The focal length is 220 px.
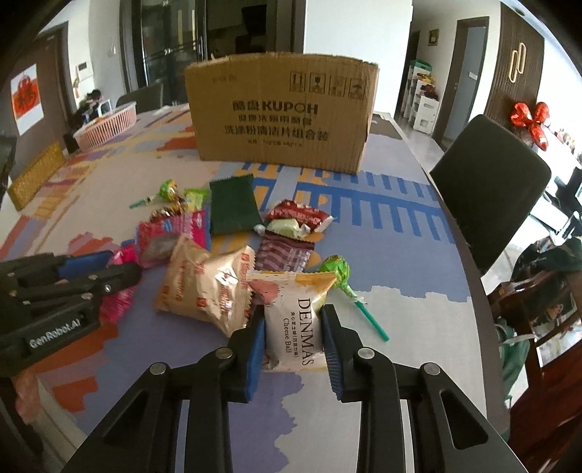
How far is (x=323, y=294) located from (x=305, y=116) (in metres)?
0.211

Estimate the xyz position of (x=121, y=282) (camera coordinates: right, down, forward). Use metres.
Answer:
(-0.120, 0.022, 0.121)

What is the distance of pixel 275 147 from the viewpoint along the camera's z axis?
0.268 m

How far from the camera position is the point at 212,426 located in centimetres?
4.1

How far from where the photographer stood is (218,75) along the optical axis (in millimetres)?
191

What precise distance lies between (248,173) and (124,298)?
0.211 m

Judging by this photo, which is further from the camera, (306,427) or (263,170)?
(263,170)

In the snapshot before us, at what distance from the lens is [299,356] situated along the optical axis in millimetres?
99

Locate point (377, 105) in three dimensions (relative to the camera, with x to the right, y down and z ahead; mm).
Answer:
(517, -905, 1115)

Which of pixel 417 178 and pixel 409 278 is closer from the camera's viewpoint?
pixel 409 278

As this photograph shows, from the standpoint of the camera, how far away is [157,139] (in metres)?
0.385

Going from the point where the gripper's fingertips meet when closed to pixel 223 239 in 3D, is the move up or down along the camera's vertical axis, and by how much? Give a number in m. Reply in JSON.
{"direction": "up", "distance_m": 0.047}

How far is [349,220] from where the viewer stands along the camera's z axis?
225 millimetres

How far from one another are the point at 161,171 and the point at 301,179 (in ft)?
0.717

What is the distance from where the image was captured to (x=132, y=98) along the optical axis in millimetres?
642

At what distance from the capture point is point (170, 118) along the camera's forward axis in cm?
49.8

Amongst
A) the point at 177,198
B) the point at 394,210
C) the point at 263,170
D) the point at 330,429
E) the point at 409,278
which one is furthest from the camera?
the point at 263,170

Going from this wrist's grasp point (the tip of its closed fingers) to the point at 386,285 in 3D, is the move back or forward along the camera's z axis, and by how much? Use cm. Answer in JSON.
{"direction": "forward", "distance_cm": 4.7}

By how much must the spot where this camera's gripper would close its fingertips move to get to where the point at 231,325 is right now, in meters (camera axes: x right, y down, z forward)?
(-0.041, 0.011, 0.005)

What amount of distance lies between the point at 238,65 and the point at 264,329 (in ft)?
0.852

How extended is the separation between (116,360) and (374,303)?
0.215m

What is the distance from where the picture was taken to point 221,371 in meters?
0.064

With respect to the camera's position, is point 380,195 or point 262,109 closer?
point 262,109

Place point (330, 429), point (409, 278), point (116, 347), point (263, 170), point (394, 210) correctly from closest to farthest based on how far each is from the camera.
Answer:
point (330, 429)
point (116, 347)
point (409, 278)
point (394, 210)
point (263, 170)

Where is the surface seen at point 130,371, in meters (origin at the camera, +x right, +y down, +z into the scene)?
(-0.124, 0.091, 0.117)

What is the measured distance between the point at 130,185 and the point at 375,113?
63.6 cm

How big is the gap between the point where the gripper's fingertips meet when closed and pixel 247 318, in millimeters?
35
